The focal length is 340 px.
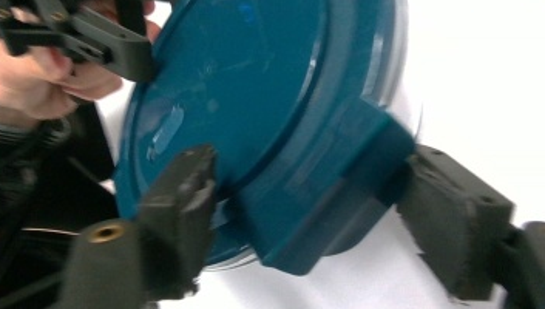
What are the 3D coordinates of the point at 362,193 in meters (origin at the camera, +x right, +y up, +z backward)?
(0.022, -0.010, -0.082)

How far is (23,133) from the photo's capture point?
0.291m

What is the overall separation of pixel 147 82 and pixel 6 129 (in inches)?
7.05

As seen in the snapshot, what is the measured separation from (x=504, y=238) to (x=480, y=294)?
1.4 centimetres

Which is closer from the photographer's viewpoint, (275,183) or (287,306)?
(275,183)

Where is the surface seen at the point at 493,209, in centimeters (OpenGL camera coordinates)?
(4.2, -1.0, -6.3)

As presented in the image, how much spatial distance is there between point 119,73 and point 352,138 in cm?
14.7

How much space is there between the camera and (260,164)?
0.302 feet

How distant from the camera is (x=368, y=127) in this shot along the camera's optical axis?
0.074 m

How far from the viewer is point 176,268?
7.0 cm

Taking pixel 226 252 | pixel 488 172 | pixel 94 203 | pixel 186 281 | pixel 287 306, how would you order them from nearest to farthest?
pixel 186 281, pixel 226 252, pixel 488 172, pixel 287 306, pixel 94 203

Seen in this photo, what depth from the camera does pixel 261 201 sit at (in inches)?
3.48

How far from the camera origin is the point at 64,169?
1.390 ft

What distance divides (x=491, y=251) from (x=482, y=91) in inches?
3.65

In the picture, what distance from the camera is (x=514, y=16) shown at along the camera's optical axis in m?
0.136

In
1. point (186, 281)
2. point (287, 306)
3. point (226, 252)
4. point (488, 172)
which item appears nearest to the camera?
point (186, 281)

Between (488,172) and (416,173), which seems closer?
(416,173)

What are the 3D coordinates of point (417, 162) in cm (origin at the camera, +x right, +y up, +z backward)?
(3.6, -0.2, -8.3)

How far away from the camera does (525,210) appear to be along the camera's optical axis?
11.4 centimetres

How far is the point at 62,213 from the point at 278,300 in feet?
1.272

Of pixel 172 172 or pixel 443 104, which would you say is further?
pixel 443 104

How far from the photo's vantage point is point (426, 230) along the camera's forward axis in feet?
0.261

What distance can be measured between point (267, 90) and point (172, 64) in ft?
0.314
